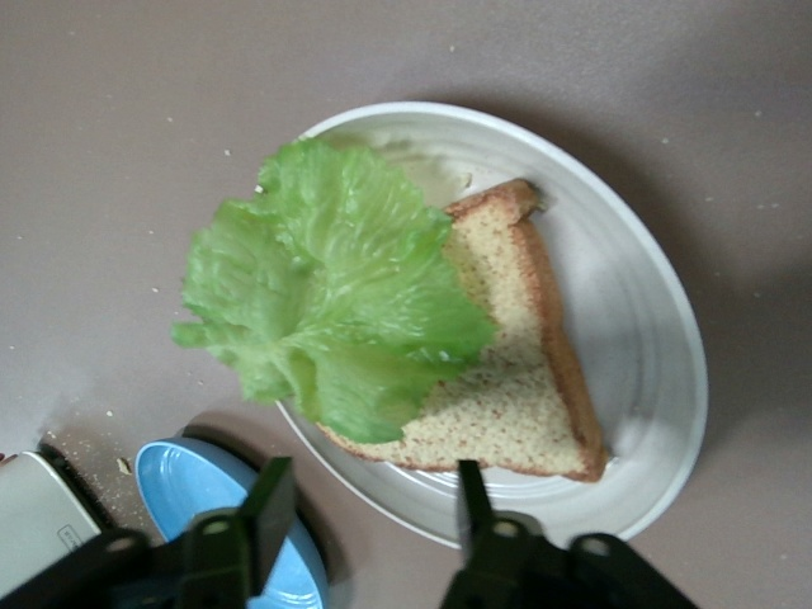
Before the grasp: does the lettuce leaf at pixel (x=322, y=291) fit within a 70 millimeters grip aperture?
no
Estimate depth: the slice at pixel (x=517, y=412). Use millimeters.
about 188 millimeters
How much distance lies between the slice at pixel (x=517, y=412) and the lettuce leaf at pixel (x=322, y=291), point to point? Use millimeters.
about 86 millimeters
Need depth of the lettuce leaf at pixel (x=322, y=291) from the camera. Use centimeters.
about 17.3 centimeters
